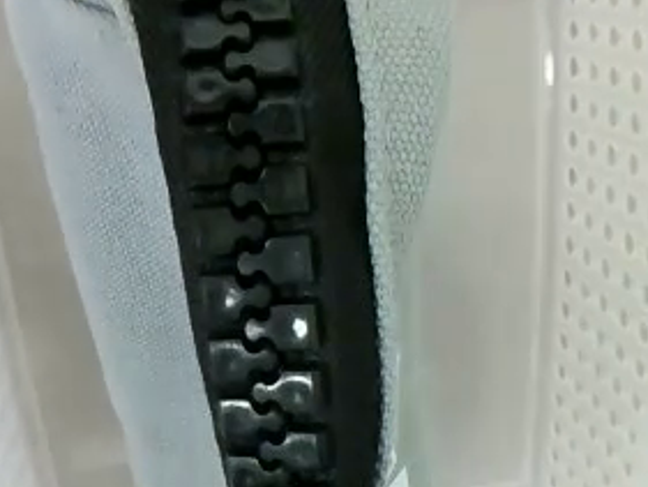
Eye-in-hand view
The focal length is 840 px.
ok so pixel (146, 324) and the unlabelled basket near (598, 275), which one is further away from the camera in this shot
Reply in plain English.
Looking at pixel (146, 324) and the unlabelled basket near (598, 275), the one further back is the unlabelled basket near (598, 275).
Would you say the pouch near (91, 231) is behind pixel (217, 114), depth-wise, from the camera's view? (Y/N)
Y
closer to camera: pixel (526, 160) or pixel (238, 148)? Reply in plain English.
Looking at pixel (526, 160) and pixel (238, 148), what sits nearer the lens is pixel (238, 148).
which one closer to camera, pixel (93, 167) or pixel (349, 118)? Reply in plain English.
Weighing pixel (93, 167) against pixel (349, 118) for camera distance, the nearer is pixel (349, 118).
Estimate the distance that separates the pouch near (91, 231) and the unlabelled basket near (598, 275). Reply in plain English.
The pouch near (91, 231) and the unlabelled basket near (598, 275) are 0.172 m apart.
